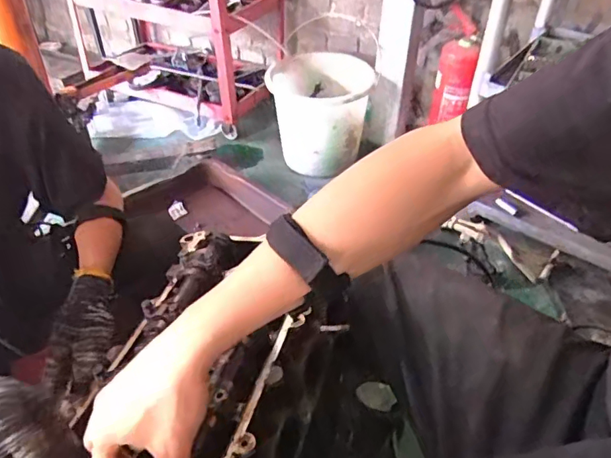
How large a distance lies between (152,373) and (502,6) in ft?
3.574

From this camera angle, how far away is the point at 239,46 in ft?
7.000

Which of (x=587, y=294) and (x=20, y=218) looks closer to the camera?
(x=20, y=218)

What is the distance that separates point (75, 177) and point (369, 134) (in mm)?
1141

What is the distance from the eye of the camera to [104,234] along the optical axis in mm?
730

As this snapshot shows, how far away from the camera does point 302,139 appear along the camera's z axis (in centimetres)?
161.0

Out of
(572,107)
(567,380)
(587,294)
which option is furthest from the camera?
(587,294)

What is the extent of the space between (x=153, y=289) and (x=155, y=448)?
1.738ft

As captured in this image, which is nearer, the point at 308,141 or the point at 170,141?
the point at 308,141

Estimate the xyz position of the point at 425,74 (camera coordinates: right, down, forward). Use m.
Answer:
(0.422, -0.541, 1.780)

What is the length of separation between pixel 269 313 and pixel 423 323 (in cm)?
26.7

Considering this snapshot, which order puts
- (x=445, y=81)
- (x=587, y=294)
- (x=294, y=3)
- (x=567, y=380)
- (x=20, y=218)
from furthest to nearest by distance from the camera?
(x=294, y=3), (x=445, y=81), (x=587, y=294), (x=20, y=218), (x=567, y=380)

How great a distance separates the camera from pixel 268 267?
0.337 metres

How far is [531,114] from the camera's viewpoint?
0.301m

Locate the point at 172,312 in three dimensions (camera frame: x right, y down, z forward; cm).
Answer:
(-14.0, 8.7, 53.5)

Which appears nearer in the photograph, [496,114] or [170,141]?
[496,114]

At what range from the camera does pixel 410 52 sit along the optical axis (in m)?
1.608

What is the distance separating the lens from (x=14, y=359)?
0.793 metres

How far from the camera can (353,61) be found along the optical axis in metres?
1.743

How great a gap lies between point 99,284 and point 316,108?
3.309ft

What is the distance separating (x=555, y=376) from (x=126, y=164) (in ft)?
4.843

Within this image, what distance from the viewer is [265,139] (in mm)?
1897

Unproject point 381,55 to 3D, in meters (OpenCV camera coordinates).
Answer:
(0.251, -0.571, 1.677)
